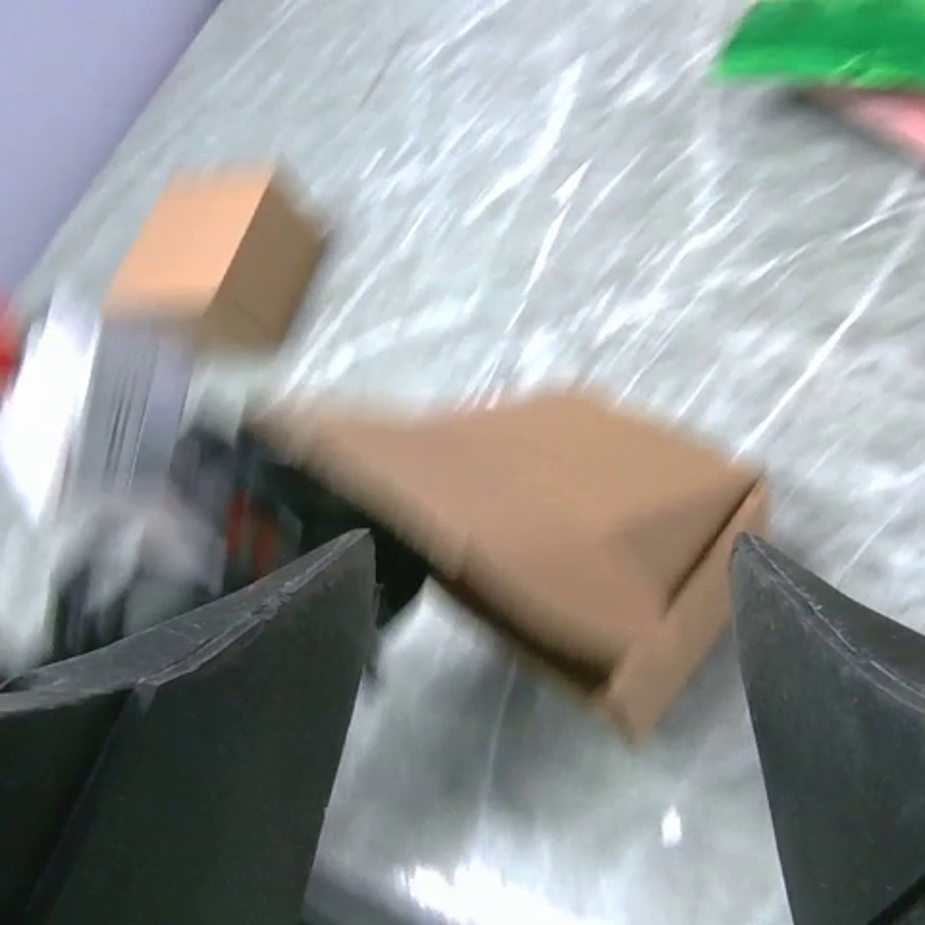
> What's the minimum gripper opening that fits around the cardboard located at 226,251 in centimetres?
approx. 11.6 cm
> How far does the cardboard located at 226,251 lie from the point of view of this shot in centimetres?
approx. 47.9 cm
